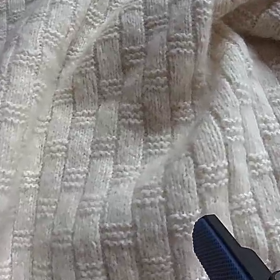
1. Estimate, in the real 3D scene, the distance from the surface at (78,50) to the cream sweater located at (120,107). Tell me briefly.
roughly 5.4 cm
2. I'd like to know the distance between the surface at (63,141) and the surface at (149,67). Tell me briefly.
Somewhere around 7.0 cm.
3. How far from the surface at (69,22) is the surface at (38,147)? Tell me briefly.
approx 9.0 cm
4. Give me the depth of the cream sweater located at (120,107). Tell me briefly.
Roughly 17.6 cm from the viewpoint.
5. The surface at (69,22) or the surface at (215,248): which one is nearer the camera? Answer in a sentence.
The nearer one is the surface at (215,248).
6. Tell me the distance from the viewpoint to the surface at (149,67). Tell me briefly.
17.7 cm or so.
